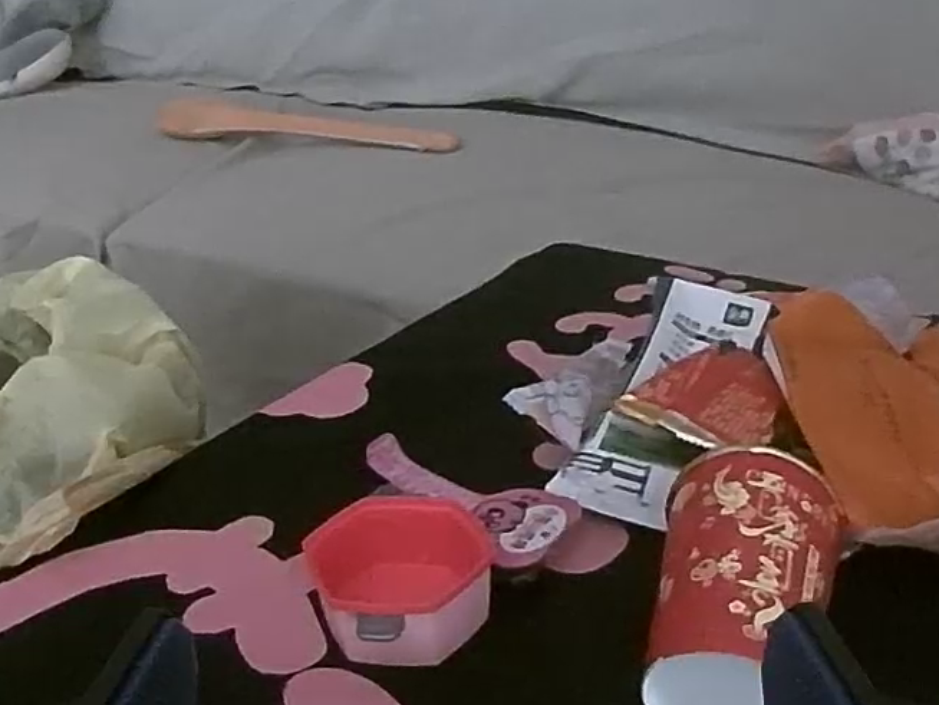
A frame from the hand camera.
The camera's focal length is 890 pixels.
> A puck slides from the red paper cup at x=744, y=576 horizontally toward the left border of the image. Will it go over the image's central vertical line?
yes
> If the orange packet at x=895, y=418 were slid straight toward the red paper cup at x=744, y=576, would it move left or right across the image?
left
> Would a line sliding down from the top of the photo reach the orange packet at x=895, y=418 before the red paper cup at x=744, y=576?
yes
